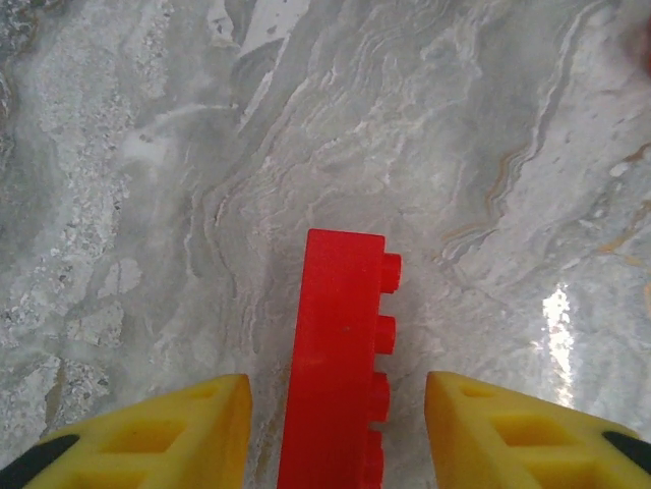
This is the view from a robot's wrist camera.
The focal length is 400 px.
Which one is more in the foreground, the spot at pixel (519, 171) or the spot at pixel (80, 45)? Answer in JSON. Answer: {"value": "spot at pixel (519, 171)"}
Could you estimate how far the spot at pixel (434, 394) is from the camera in centimeters? Round it. Answer in JSON. Answer: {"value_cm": 9}
Estimate how far from the lens the spot at pixel (392, 29) is. In centimeters, please. Round it. Answer in JSON. Answer: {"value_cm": 14}
What distance is the spot at pixel (511, 46) from the camera at in centimeters? Round it. Answer in JSON. Answer: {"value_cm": 14}
